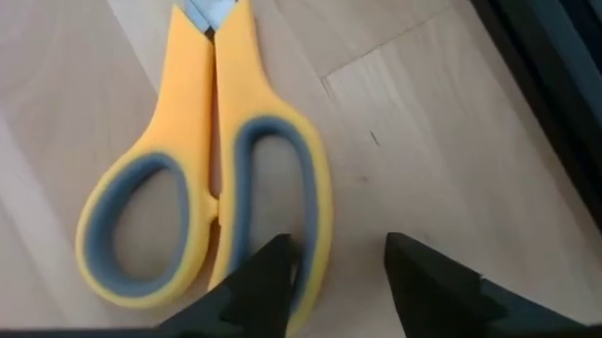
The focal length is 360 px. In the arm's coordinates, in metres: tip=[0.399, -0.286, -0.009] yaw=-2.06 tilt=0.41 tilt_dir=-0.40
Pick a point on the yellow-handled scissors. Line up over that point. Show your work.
Yellow-handled scissors: pixel (171, 148)
Where the gripper would land: (342, 253)
Error right in the picture ≈ -0.048 m
Error up in the picture ≈ 0.030 m
Picture right, in the arm's axes = (cos(yaw), sin(yaw)) = (cos(-2.06), sin(-2.06)) = (-0.470, -0.883)
Picture up, in the arm's axes = (-sin(yaw), cos(yaw)) = (0.883, -0.470)
Move = error right · picture right + error up · picture up = -0.048 · (-0.470, -0.883) + 0.030 · (0.883, -0.470) = (0.049, 0.028) m
Goal = tip + move = (0.399, -0.286) + (0.049, 0.028) = (0.448, -0.258) m
Length of the move = √(0.049² + 0.028²) = 0.056 m
Lined up before moving (within 0.02 m)? 0.056 ≥ 0.02, so no
